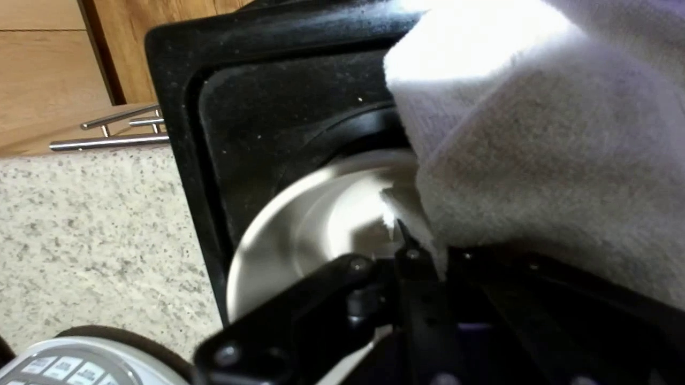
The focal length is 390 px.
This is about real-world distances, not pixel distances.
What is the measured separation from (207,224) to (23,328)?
35.0 cm

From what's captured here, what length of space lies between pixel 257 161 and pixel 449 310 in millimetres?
172

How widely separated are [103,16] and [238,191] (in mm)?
1307

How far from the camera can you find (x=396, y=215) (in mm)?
160

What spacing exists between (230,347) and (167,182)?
0.262 m

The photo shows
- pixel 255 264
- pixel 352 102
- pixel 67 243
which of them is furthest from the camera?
pixel 67 243

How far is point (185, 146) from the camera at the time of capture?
0.238 meters

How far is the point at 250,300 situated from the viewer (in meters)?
0.185

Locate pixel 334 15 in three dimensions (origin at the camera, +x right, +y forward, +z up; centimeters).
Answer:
(-0.6, 19.3, 8.7)

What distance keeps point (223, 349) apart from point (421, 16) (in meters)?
0.168

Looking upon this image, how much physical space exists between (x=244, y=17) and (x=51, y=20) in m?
1.188

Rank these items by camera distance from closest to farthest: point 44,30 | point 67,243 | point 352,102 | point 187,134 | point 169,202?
1. point 352,102
2. point 187,134
3. point 169,202
4. point 67,243
5. point 44,30

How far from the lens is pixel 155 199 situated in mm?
327

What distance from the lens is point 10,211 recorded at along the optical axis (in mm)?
373

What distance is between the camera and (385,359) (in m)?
0.086

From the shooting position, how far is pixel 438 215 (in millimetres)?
140

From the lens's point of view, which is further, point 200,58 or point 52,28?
point 52,28

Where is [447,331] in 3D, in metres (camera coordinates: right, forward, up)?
(0.022, 0.085, -0.030)

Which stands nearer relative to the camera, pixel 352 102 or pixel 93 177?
pixel 352 102

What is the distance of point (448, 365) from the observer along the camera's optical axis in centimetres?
7.3

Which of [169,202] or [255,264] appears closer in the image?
[255,264]

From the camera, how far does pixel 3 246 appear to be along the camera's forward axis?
395 millimetres

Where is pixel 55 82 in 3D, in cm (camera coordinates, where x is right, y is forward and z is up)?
(-77.9, 105.6, 29.8)
